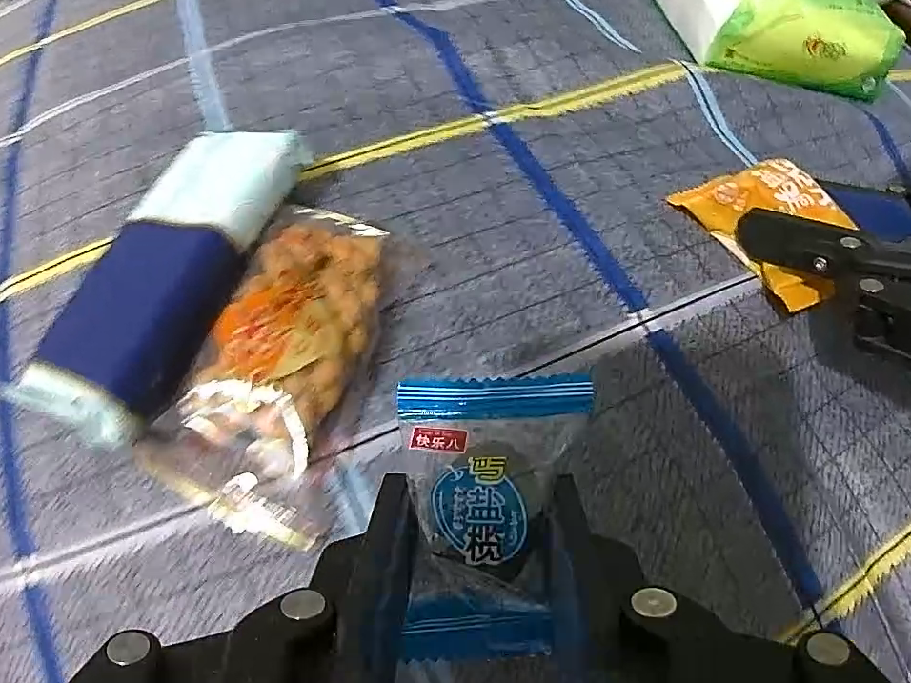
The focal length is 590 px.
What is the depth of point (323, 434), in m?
0.153
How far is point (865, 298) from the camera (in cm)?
13.0
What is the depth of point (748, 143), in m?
0.240
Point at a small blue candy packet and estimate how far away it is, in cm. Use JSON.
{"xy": [484, 445], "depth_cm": 11.5}
